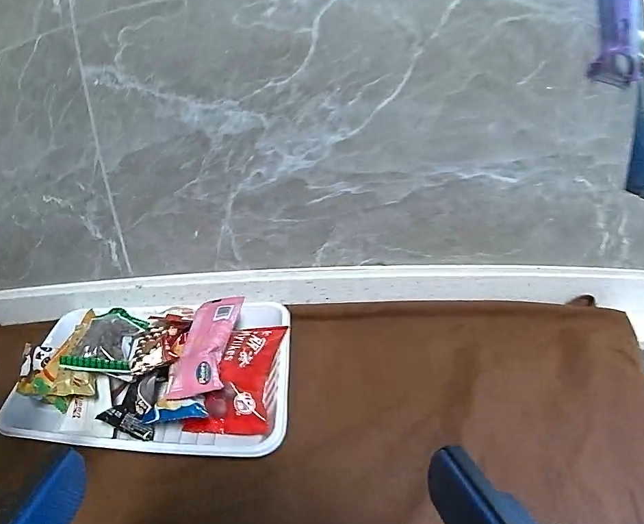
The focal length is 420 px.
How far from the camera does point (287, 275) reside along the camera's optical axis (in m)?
0.44

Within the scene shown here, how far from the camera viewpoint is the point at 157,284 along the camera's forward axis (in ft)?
1.44

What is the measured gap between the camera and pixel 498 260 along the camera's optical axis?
0.45 meters

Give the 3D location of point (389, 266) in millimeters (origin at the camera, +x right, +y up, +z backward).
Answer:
(73, -3, -454)

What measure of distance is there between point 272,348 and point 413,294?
17.0 centimetres

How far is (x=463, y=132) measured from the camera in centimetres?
38.0

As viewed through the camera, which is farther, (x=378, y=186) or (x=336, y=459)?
(x=378, y=186)

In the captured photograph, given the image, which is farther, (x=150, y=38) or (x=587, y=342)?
(x=587, y=342)

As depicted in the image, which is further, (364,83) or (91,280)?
(91,280)

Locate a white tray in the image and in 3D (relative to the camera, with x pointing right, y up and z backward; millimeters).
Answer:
(144, 436), at (-138, -135, -289)

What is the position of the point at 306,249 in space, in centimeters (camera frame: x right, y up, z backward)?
(-1.6, 1.3, -44.0)

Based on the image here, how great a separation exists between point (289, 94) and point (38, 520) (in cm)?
36.3

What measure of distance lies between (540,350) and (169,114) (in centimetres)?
43.8

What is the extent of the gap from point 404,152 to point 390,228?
0.268ft

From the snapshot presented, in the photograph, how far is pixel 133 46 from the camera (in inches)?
12.75

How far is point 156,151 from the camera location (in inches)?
14.89

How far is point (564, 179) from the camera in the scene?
40.2cm

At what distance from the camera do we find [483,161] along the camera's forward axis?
395mm
